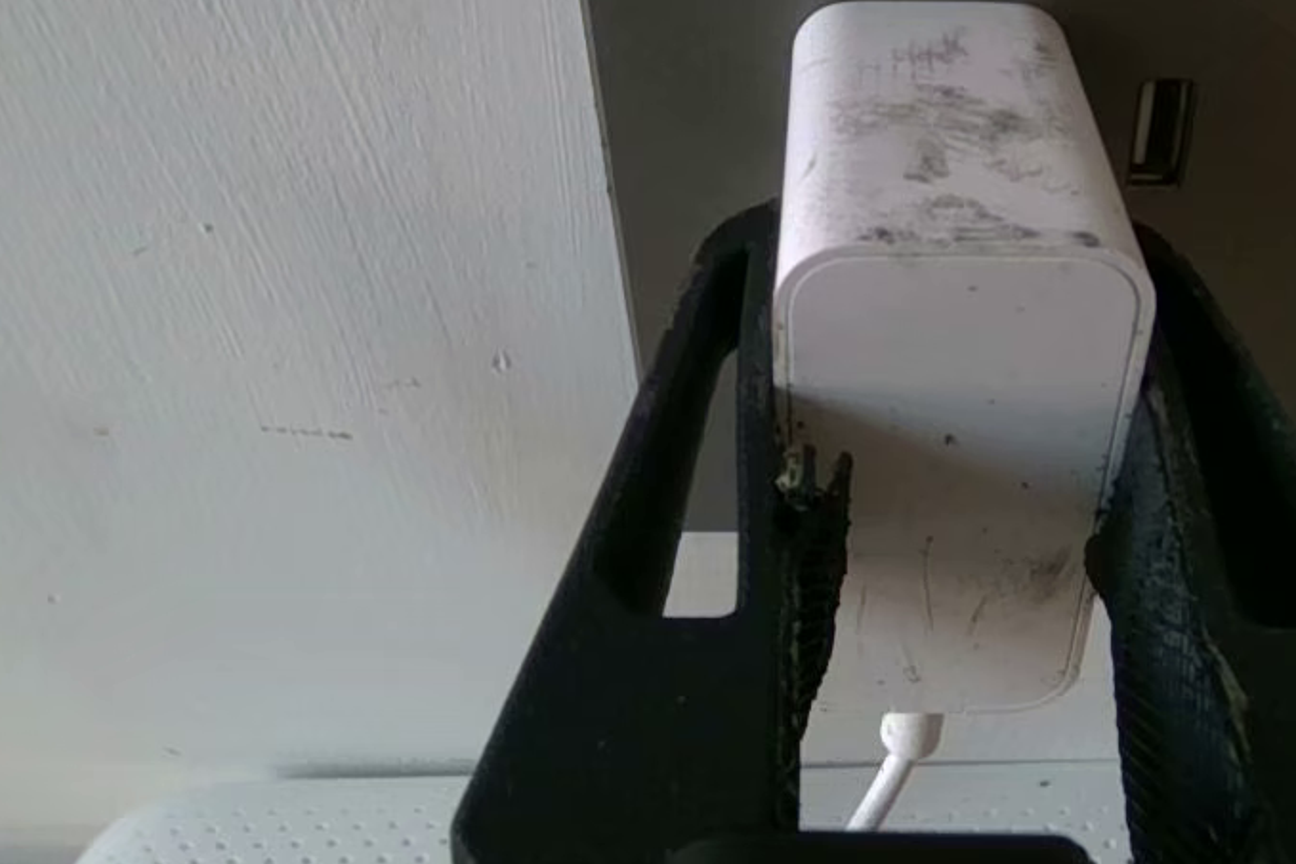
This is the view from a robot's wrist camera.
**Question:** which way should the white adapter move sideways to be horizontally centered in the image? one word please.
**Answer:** left

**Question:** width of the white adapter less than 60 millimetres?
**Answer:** yes

